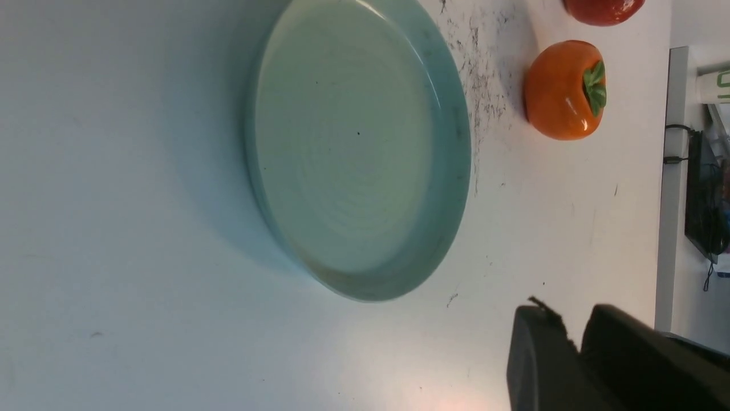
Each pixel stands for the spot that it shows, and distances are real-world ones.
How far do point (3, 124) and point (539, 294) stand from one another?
0.458 meters

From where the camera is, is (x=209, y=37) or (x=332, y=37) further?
(x=332, y=37)

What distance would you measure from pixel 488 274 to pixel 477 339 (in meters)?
0.054

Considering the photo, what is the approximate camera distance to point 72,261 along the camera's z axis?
19.1 centimetres

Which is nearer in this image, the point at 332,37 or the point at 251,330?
the point at 251,330

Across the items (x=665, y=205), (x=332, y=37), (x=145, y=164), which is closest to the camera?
(x=145, y=164)

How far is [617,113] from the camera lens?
0.694 m

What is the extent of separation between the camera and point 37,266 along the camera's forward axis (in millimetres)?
183

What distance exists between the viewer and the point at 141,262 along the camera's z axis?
211mm

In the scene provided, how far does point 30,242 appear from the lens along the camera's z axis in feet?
0.596

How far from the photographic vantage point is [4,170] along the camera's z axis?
176 millimetres

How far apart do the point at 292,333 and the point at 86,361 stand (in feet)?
0.332

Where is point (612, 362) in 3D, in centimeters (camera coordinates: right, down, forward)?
(4.7, 2.9, 10.0)

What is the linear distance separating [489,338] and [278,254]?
0.241 meters

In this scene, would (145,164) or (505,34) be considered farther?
(505,34)

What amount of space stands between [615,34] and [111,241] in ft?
2.274

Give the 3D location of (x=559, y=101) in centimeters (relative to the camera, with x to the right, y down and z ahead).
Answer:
(16.3, -9.5, 44.2)

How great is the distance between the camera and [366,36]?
0.304 metres

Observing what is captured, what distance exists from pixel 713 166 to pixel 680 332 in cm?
40.8

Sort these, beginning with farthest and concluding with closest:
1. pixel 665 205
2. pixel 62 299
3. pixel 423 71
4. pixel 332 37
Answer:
pixel 665 205 > pixel 423 71 > pixel 332 37 > pixel 62 299

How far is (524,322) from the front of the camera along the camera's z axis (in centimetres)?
10.6

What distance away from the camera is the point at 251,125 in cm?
23.3

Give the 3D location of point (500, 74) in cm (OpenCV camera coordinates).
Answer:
(11.4, -11.8, 44.5)
